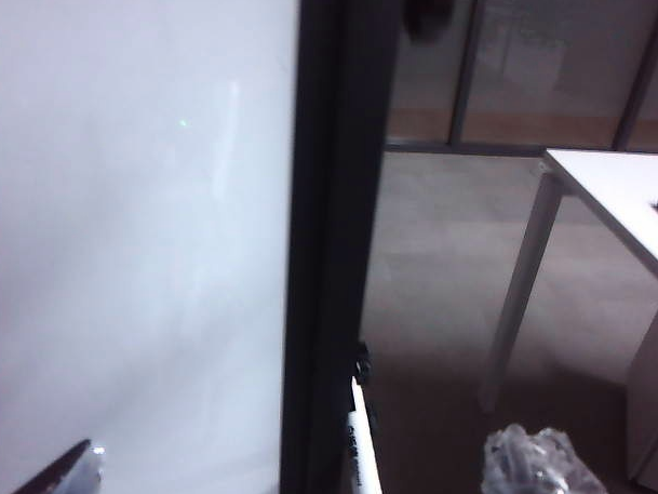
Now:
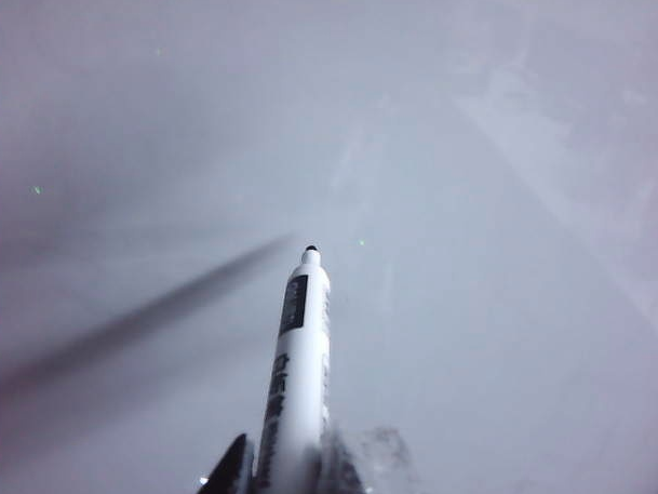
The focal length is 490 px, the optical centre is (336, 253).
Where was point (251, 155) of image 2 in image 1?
out of view
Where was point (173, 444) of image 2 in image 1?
out of view
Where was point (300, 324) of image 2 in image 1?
moved
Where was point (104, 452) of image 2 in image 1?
out of view
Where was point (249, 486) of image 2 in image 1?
on the gripper
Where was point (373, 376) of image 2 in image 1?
out of view
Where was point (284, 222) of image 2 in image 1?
out of view
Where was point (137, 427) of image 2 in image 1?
out of view
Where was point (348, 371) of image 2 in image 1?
out of view
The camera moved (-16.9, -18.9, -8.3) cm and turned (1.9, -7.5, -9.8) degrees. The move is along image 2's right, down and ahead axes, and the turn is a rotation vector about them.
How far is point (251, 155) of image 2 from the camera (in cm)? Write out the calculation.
Match in image 1: out of view, so can't triangulate
Depth: about 19.8 cm
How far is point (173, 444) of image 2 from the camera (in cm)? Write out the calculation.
Match in image 1: out of view, so can't triangulate
Depth: about 29.1 cm
